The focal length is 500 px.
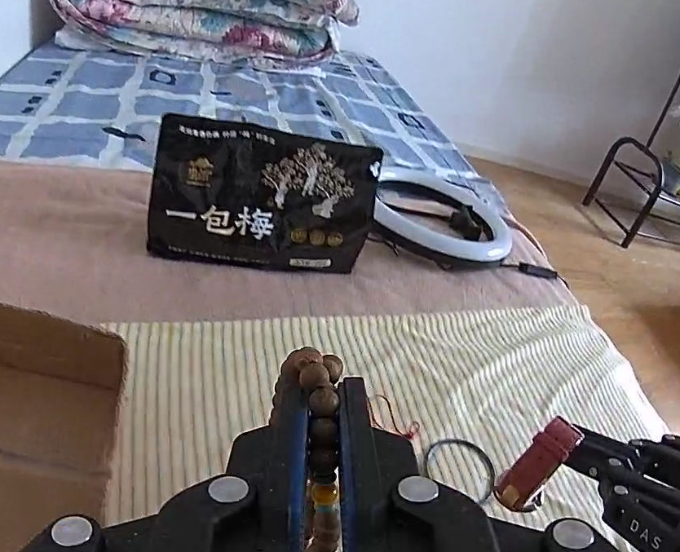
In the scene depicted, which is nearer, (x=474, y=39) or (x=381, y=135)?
(x=381, y=135)

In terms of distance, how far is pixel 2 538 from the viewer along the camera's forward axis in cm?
23.5

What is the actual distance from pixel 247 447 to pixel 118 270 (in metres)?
0.429

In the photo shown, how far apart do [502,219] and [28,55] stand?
1081mm

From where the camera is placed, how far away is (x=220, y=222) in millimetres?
497

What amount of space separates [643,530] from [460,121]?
6.270ft

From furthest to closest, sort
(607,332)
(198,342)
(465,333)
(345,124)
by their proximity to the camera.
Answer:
(607,332), (345,124), (465,333), (198,342)

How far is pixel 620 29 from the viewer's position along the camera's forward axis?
1.734m

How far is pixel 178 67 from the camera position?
103.0 centimetres

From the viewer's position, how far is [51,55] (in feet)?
3.062

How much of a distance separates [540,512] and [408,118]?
994 mm

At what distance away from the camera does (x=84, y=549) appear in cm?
6.0

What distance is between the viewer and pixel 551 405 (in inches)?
19.42

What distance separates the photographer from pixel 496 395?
48.4cm

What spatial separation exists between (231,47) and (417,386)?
966 mm

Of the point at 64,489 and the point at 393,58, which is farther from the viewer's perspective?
the point at 393,58

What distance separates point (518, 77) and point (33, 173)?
1822 mm

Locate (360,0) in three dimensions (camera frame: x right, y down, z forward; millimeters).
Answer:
(78, -928, 1517)

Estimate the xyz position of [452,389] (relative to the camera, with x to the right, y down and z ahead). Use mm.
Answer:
(109, 109, 470)

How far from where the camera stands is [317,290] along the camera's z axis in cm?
54.2

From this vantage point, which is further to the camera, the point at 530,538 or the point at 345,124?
the point at 345,124

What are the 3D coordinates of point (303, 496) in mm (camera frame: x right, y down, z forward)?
(-6, 38, 81)

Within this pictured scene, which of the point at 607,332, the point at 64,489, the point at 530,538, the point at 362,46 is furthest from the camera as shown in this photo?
the point at 362,46
